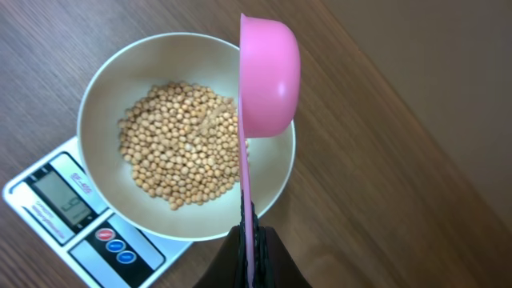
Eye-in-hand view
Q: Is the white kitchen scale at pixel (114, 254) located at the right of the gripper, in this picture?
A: No.
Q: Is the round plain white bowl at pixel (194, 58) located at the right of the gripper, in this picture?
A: No.
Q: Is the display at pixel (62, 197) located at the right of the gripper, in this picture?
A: No.
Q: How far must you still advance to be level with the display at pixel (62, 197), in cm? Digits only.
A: 11.9
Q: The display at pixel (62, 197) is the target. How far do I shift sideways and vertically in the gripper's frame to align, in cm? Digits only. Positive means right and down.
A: -17.4, 7.0
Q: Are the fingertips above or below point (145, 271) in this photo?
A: Above.
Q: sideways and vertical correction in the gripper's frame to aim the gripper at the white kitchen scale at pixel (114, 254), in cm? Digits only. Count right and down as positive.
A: -12.8, 12.0
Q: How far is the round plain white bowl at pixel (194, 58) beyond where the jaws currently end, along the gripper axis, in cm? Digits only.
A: 18.2
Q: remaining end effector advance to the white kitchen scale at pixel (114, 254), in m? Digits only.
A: 0.100
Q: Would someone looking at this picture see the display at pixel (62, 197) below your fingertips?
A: No.
